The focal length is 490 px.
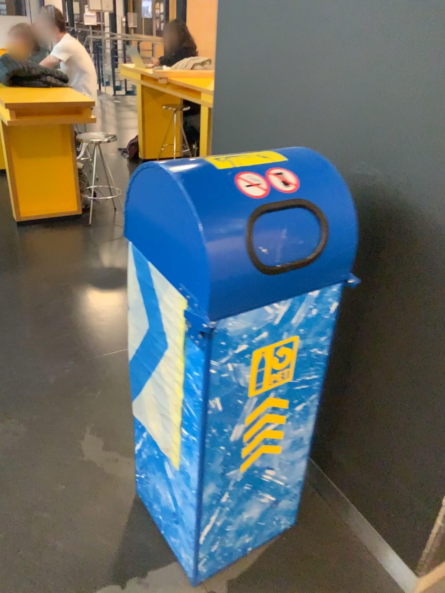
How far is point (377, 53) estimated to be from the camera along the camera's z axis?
1081mm

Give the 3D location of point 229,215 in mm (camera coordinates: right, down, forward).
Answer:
(14, -134, 884)

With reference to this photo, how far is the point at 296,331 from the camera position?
1.06 meters

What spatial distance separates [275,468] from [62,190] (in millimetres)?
2920

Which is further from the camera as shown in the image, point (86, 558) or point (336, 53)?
point (86, 558)

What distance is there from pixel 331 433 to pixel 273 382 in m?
0.49

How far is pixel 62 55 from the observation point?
3.70m

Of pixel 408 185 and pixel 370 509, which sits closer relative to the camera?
pixel 408 185

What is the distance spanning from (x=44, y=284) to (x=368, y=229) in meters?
2.06

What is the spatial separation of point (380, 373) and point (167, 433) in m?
0.57

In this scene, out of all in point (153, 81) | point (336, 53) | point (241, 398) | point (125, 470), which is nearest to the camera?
point (241, 398)

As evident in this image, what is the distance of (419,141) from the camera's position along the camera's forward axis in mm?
1027

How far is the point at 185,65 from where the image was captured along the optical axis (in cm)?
448

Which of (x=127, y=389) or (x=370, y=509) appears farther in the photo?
(x=127, y=389)

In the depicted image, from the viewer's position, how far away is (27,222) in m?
3.50

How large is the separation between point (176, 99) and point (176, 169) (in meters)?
3.84

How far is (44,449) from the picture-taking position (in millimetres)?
1697

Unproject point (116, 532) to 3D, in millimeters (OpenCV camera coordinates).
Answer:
(-309, 711, 1439)

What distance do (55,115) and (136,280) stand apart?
85.0 inches

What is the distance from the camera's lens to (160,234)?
99 centimetres

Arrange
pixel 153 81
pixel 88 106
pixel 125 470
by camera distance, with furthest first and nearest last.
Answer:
1. pixel 153 81
2. pixel 88 106
3. pixel 125 470

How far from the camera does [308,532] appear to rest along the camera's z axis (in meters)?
1.48

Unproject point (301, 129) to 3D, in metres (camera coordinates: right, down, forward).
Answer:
(0.22, -0.44, 1.36)
